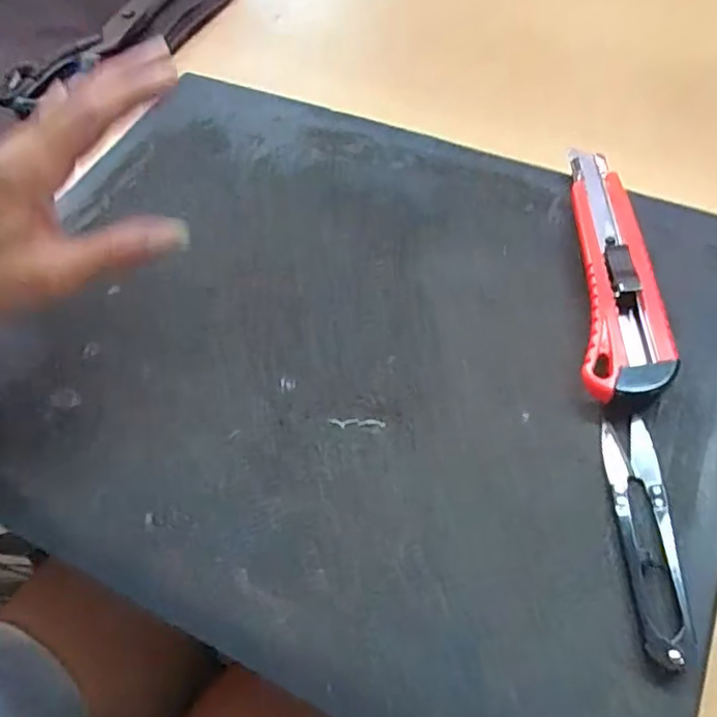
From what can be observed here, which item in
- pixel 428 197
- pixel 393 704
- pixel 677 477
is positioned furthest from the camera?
pixel 428 197

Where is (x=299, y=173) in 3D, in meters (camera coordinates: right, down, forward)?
(-0.036, -0.115, 0.376)

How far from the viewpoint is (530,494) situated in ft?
0.866

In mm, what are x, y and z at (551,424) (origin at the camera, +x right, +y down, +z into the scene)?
(87, 29, 277)

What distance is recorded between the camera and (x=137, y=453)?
0.946 feet

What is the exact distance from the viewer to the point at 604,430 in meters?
0.271

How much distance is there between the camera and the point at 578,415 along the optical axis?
276 mm

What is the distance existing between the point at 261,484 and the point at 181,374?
0.072 m

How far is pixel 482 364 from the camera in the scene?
0.299m

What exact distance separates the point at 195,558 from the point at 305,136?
256mm

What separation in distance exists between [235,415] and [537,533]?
0.469 feet

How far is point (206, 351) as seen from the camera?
1.028 feet

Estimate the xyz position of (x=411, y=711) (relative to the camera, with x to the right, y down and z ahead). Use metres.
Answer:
(0.019, 0.126, 0.229)

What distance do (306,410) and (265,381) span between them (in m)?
0.027

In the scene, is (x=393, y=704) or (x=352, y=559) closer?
(x=393, y=704)

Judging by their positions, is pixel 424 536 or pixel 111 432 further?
pixel 111 432

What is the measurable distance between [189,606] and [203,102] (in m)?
0.311

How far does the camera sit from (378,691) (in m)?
0.233

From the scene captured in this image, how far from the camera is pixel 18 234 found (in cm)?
24.1

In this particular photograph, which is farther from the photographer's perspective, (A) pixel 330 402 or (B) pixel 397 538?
(A) pixel 330 402

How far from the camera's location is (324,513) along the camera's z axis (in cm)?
27.0

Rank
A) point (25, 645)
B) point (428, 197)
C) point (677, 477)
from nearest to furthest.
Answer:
point (677, 477)
point (428, 197)
point (25, 645)

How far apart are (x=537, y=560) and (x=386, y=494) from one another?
0.218ft
